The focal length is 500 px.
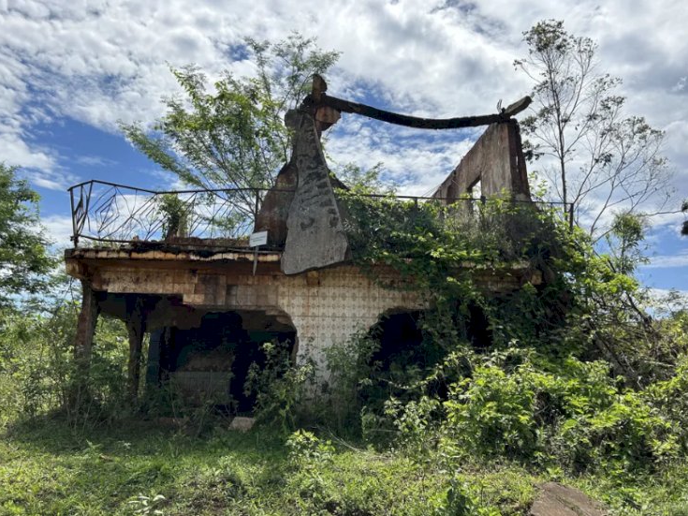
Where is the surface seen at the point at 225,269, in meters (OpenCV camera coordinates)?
(-1.92, 0.18, 8.05)

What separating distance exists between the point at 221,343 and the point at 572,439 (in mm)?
7374

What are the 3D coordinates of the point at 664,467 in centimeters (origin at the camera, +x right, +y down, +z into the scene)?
(303, 199, 471)

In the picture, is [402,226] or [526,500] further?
[402,226]

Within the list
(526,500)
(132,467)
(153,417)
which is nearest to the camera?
(526,500)

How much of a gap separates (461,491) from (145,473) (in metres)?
3.22

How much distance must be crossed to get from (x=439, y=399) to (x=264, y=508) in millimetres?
2845

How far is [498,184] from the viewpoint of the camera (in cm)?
965

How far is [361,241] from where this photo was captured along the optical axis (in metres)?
7.81

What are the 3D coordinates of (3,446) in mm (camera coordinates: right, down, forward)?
(-4147, 2290, 6091)

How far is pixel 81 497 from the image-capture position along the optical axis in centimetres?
452

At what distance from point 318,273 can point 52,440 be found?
4.22 meters

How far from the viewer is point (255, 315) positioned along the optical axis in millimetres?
10173

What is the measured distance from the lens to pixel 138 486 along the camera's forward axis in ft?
15.6

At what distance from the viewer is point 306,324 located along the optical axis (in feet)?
25.7

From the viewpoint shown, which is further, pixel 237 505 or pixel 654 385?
pixel 654 385

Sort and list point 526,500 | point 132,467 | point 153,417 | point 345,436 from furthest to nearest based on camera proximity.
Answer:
1. point 153,417
2. point 345,436
3. point 132,467
4. point 526,500

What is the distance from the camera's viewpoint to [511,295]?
7921mm

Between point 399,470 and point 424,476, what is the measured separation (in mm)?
321

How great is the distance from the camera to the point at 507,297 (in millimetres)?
7902

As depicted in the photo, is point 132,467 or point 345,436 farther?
point 345,436

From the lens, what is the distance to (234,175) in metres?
14.0

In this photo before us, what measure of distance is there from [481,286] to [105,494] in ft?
19.1
